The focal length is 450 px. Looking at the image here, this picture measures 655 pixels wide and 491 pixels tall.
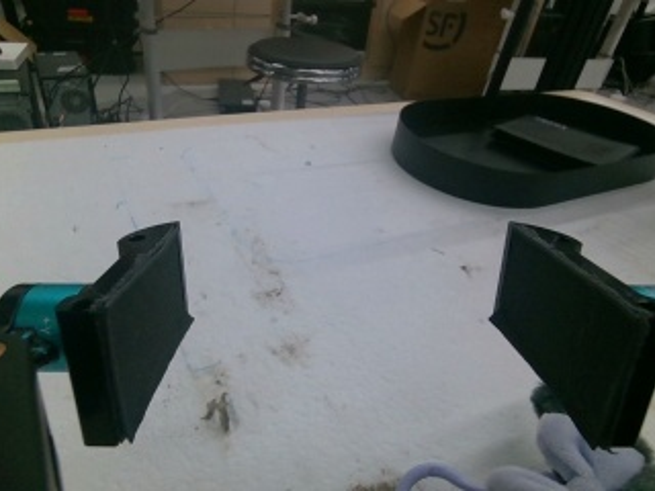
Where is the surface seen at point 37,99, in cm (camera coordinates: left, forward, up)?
(89.5, 131.5, 45.3)

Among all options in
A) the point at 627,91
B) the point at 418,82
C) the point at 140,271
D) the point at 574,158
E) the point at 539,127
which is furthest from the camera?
the point at 627,91

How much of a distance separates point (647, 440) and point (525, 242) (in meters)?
0.150

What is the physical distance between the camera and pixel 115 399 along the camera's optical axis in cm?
7.0

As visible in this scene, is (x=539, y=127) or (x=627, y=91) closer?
(x=539, y=127)

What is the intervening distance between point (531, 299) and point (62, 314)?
3.54 inches

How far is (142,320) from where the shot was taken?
79 millimetres

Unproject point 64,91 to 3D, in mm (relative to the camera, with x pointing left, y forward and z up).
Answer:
(840, 1364, 493)

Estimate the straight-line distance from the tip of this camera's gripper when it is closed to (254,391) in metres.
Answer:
0.093

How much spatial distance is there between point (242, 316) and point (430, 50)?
8.732 feet

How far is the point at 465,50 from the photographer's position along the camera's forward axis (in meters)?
2.582

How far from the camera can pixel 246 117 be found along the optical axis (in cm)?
43.1

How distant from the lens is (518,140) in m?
0.427

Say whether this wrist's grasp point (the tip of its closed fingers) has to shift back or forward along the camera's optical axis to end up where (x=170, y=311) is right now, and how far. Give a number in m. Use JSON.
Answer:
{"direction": "back", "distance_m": 0.022}

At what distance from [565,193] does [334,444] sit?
286 millimetres

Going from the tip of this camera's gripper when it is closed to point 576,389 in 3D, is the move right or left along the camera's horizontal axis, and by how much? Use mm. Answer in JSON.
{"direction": "right", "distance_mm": 42}

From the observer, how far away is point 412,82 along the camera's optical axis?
263.7cm

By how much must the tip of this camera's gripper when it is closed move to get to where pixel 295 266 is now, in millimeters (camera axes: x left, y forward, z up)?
(22, 138, -5)

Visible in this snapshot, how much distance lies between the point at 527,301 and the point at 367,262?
0.543ft

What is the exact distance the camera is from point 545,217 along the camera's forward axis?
33.7cm

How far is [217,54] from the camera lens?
5.783ft

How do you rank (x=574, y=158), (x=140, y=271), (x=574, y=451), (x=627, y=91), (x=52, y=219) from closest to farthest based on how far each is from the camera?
(x=140, y=271) < (x=574, y=451) < (x=52, y=219) < (x=574, y=158) < (x=627, y=91)

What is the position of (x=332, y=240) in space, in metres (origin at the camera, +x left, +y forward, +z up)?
(-0.003, 0.278, 0.003)

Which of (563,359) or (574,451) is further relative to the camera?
(574,451)

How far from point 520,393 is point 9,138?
394 mm

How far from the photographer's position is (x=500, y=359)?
0.216 m

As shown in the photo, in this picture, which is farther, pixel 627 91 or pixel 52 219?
pixel 627 91
